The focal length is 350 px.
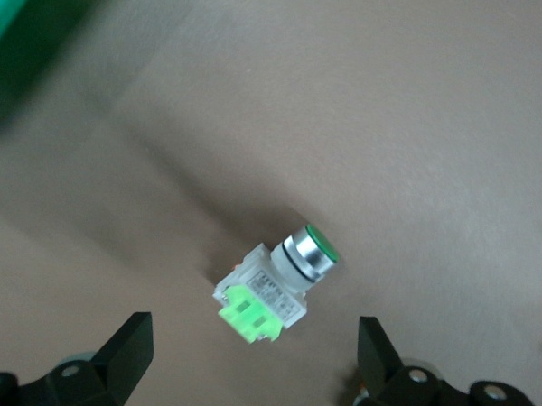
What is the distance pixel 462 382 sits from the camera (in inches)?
8.21

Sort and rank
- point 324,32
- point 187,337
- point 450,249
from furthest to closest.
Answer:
point 187,337, point 450,249, point 324,32

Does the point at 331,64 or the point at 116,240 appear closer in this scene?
the point at 331,64

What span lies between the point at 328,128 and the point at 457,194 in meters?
0.077

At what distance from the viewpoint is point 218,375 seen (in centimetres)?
21.4

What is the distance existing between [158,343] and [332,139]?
6.17 inches

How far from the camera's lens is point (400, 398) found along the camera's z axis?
0.092 meters

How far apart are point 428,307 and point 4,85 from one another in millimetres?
255

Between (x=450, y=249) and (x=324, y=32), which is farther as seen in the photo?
(x=450, y=249)

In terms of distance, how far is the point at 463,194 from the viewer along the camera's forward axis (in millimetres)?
181

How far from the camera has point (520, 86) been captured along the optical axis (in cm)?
16.7

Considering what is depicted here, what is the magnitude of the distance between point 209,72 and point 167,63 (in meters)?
0.021

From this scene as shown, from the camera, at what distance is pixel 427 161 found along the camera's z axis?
17.8 centimetres

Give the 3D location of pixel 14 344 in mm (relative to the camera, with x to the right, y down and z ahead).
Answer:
(-157, 86, 215)

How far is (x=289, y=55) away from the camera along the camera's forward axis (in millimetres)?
169

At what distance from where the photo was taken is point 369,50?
166 mm

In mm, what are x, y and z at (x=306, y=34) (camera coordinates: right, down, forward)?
(17, -80, 166)

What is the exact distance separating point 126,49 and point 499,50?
179mm

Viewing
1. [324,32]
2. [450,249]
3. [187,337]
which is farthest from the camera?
[187,337]

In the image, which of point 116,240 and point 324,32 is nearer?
point 324,32

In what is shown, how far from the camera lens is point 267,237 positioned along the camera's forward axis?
192mm

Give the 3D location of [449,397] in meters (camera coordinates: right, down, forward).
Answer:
(0.052, 0.056, 0.099)

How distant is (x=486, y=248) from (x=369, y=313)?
0.241 feet
